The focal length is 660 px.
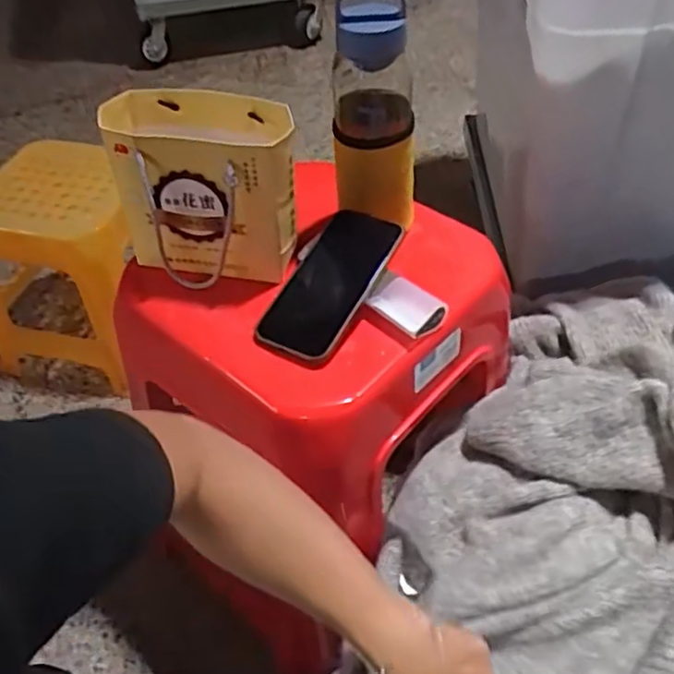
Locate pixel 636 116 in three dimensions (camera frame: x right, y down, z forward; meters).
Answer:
(0.351, -0.258, 0.775)

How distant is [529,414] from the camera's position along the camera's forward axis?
0.632 m

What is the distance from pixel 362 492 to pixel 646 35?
1.809 feet

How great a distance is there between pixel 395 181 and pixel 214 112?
17.7 centimetres

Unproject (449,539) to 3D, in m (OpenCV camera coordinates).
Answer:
(0.104, 0.189, 0.616)

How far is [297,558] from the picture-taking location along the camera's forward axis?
1.381 feet

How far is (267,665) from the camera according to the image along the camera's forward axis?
82.3 centimetres

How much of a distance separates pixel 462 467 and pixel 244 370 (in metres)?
0.238

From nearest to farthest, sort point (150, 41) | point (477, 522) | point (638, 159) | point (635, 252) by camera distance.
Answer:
point (477, 522)
point (638, 159)
point (635, 252)
point (150, 41)

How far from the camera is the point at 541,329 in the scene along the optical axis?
30.57 inches

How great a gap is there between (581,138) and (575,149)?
0.019 meters

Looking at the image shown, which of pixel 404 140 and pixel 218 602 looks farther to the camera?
pixel 218 602

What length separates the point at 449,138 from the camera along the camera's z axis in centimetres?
158.3

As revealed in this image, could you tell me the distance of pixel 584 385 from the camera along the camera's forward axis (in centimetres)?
62.6

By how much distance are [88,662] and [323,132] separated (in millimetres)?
1253

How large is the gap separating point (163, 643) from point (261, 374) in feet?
1.588

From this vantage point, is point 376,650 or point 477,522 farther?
point 477,522

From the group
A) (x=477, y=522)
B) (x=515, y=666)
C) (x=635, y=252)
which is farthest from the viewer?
(x=635, y=252)

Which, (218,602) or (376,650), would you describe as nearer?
(376,650)

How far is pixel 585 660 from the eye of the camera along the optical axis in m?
0.528

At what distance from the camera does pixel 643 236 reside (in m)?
0.911

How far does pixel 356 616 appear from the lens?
0.426 meters

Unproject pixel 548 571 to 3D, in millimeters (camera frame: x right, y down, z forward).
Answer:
(174, 192, 542)
